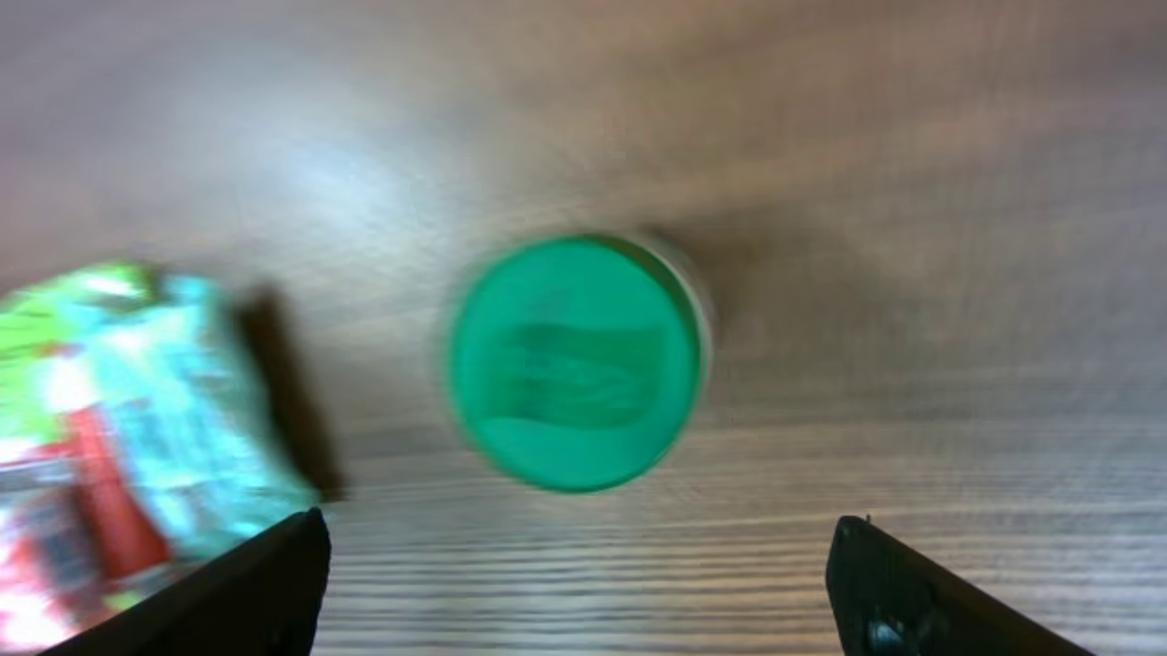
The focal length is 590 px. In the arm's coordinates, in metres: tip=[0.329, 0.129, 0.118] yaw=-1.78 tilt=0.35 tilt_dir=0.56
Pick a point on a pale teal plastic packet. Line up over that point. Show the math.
Pale teal plastic packet: pixel (216, 485)
Going straight down, the gripper lands at: (629, 434)
Error right in the image ≈ -0.194 m
Error up in the image ≈ -0.066 m
Image right, in the arm's axes = (cos(yaw), sin(yaw)) = (cos(-1.78), sin(-1.78)) = (-0.208, -0.978)
Image up, in the arm's axes = (-sin(yaw), cos(yaw)) = (0.978, -0.208)
Move = error right · image right + error up · image up = -0.194 · (-0.208, -0.978) + (-0.066) · (0.978, -0.208) = (-0.024, 0.203) m
New position = tip + move = (0.329, 0.129) + (-0.024, 0.203) = (0.305, 0.332) m
Length of the move = √((-0.024)² + 0.203²) = 0.204 m
Lined up before moving (within 0.02 m)? 0.204 ≥ 0.02, so no
